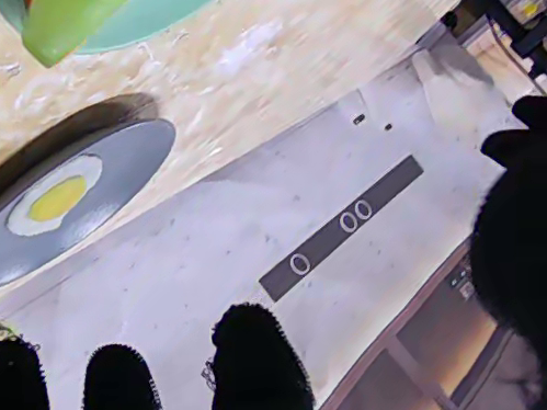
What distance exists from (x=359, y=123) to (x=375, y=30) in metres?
0.328

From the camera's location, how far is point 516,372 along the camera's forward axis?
0.915 m

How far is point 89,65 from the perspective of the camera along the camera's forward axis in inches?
11.40

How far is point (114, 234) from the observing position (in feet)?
2.263

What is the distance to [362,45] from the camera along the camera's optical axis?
71.7cm

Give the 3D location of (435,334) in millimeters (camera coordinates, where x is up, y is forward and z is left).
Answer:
(-182, 864, -221)

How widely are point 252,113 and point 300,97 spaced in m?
0.113

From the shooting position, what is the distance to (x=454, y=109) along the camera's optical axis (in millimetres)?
1095

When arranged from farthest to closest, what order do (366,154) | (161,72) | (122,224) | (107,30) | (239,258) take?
(366,154)
(239,258)
(122,224)
(161,72)
(107,30)

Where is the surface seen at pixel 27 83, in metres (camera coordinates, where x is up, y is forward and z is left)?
(0.054, 0.260, 0.110)

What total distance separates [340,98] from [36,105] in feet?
2.498

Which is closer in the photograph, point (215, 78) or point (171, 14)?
point (171, 14)

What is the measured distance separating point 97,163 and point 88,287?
292 mm

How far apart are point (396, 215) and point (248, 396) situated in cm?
86.9

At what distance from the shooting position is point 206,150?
618mm

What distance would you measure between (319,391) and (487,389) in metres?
0.276

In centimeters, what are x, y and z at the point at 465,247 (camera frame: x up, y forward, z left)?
(-6.9, 99.4, -29.3)

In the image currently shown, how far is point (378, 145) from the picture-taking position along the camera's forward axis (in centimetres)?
102.1

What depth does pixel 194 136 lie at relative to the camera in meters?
0.542

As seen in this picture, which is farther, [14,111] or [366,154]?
[366,154]

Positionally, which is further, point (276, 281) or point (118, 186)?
point (276, 281)

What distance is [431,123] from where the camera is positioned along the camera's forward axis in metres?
1.094

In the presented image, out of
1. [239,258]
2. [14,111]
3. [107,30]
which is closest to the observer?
[107,30]
